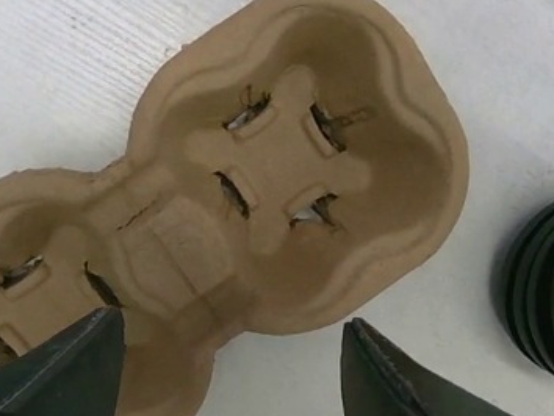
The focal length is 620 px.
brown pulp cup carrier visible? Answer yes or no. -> Yes
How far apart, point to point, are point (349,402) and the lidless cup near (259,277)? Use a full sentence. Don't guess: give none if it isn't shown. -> none
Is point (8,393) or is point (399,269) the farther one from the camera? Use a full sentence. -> Between point (8,393) and point (399,269), the object deeper in the scene is point (399,269).
